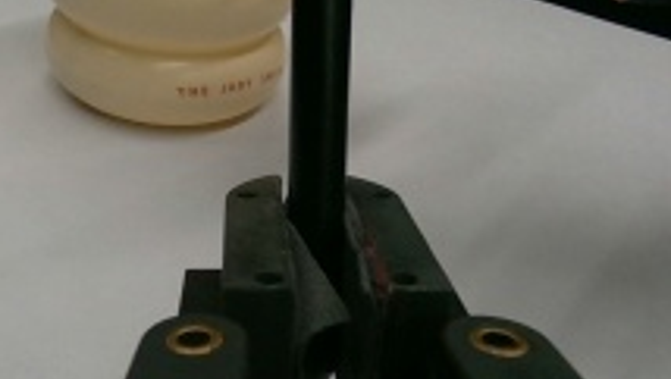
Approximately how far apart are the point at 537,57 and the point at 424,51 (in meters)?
0.070

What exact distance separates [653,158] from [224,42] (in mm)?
209

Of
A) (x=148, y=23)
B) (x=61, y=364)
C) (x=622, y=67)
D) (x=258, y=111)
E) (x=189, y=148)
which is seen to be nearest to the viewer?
(x=61, y=364)

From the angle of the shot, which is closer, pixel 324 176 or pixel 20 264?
pixel 324 176

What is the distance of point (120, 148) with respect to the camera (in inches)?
9.93

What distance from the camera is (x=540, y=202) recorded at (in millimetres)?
283

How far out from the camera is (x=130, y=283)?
0.195 metres

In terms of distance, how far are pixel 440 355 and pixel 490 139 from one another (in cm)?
26.5

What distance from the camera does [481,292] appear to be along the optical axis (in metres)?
0.227

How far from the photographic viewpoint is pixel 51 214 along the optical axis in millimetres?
212

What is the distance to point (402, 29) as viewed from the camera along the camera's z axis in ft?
1.359

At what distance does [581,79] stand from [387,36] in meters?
0.109

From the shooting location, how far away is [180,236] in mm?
217

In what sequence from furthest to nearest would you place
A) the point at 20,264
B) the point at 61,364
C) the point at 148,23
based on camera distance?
the point at 148,23 > the point at 20,264 > the point at 61,364

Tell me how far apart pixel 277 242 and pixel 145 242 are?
0.146 m

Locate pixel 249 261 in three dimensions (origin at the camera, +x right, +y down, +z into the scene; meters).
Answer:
(-0.010, 0.008, 0.074)

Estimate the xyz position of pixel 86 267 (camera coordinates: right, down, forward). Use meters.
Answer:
(-0.075, 0.024, 0.196)

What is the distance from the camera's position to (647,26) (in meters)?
0.537

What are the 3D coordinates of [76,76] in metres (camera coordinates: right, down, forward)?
(-0.101, -0.044, 0.256)

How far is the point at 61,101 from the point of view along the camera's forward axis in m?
0.272

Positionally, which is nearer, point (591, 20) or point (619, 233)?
point (619, 233)

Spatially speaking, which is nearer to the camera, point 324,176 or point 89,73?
point 324,176
